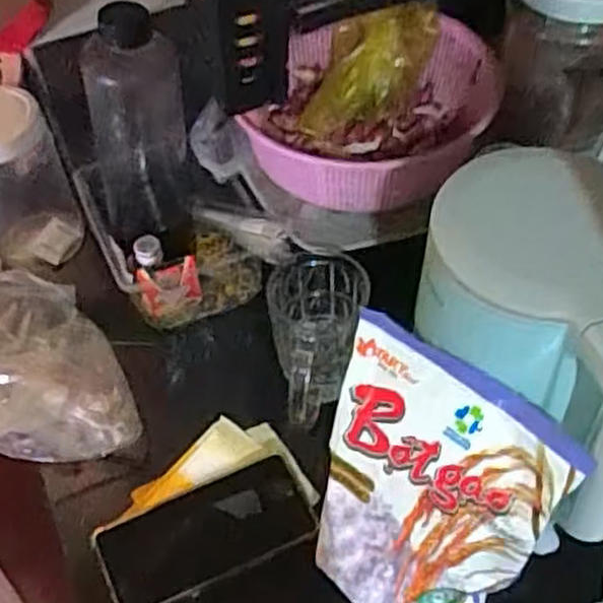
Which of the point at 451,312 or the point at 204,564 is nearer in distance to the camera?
the point at 451,312

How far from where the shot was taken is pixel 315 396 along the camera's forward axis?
65.4 cm

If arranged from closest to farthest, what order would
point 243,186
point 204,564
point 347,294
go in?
point 204,564 → point 347,294 → point 243,186

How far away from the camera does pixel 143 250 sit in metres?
0.69

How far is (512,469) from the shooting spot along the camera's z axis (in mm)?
435

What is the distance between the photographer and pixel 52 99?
74.7 cm

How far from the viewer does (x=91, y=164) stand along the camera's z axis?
793 millimetres

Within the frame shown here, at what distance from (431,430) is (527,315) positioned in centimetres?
9.4

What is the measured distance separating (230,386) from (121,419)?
0.14 metres

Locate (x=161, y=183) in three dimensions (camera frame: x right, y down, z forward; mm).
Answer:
(-140, -115, 815)

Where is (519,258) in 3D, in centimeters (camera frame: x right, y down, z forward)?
(11.7, -2.1, 42.7)

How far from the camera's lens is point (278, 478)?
0.61 meters

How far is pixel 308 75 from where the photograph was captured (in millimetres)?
777

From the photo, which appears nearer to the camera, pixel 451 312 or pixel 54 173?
pixel 451 312

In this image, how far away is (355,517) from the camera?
20.08 inches

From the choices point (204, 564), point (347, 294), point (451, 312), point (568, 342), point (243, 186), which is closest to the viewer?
point (568, 342)

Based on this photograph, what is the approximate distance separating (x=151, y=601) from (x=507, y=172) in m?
0.38

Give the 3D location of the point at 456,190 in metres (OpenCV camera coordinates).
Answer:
(0.090, -0.062, 0.466)

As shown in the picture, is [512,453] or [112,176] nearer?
[512,453]

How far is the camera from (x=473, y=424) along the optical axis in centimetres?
44.6

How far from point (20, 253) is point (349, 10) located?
0.41 meters

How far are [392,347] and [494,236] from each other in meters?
0.09

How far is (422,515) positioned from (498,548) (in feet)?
0.16
